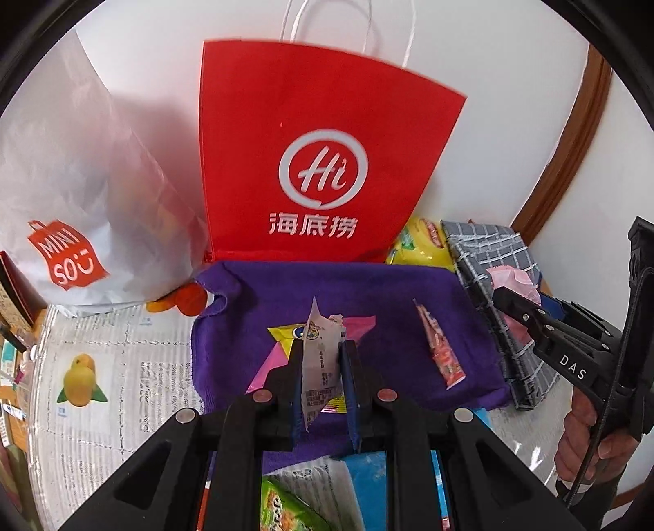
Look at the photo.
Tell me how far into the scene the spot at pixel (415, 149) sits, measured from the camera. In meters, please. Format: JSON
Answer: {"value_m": 0.204}
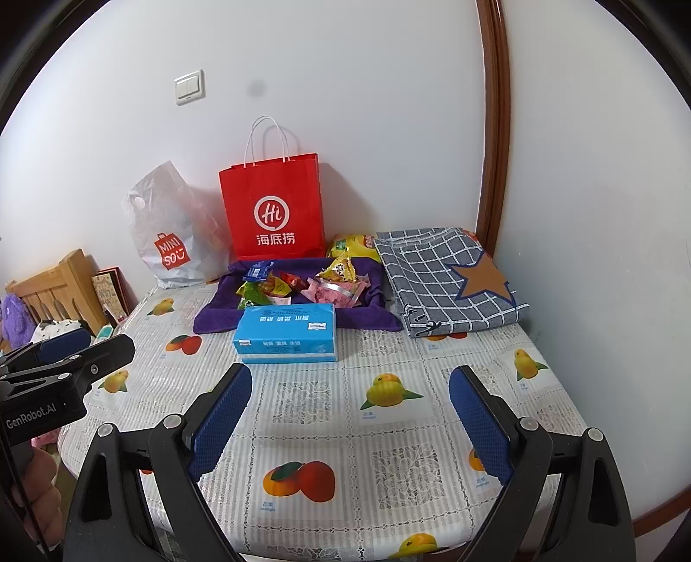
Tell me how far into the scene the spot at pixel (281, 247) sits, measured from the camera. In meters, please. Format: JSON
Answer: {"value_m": 0.615}
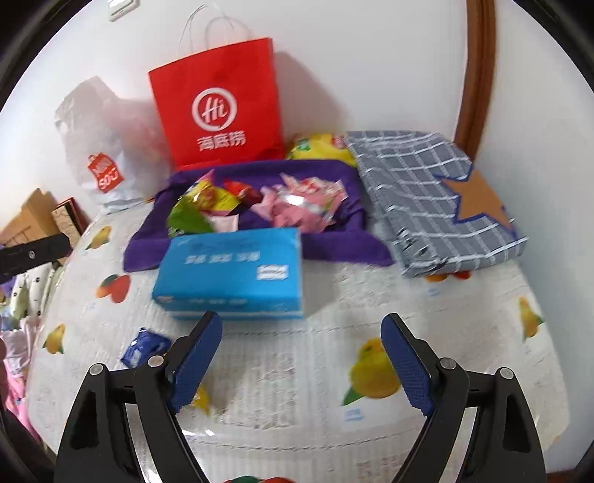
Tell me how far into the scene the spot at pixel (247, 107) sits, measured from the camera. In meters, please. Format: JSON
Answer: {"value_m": 0.340}
